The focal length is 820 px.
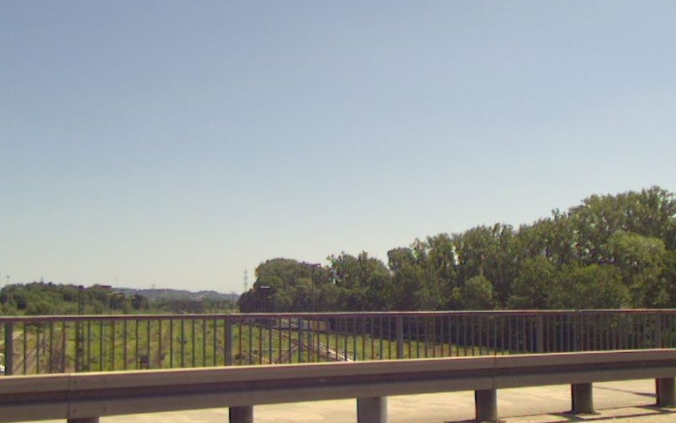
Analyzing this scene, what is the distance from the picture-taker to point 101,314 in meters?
8.85

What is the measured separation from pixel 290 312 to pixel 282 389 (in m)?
3.42

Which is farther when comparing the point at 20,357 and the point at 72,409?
the point at 20,357

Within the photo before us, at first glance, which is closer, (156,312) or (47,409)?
(47,409)

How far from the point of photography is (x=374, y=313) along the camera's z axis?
10753 millimetres

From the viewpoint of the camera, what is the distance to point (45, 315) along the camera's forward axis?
8.53 metres

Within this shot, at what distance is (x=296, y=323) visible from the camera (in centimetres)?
1017

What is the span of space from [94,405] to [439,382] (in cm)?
316

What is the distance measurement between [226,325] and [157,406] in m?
3.72

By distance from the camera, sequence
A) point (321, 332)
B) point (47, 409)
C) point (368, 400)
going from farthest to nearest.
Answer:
point (321, 332), point (368, 400), point (47, 409)

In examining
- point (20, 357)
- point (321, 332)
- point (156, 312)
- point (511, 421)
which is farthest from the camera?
point (321, 332)

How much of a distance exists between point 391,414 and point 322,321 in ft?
7.28

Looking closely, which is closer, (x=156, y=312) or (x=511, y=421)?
(x=511, y=421)

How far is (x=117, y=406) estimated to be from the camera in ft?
19.3

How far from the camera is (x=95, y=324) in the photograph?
29.1 ft

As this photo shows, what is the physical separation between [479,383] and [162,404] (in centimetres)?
314

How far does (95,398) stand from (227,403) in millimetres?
1042

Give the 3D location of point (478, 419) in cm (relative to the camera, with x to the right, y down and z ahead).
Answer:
(135, 193, 789)

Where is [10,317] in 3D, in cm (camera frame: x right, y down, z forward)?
(-340, 105, 829)

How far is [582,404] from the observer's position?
869cm

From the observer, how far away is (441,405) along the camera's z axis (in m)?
8.86

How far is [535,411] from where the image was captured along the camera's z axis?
28.1 feet

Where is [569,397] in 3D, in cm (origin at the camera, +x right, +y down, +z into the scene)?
(245, 191, 874)
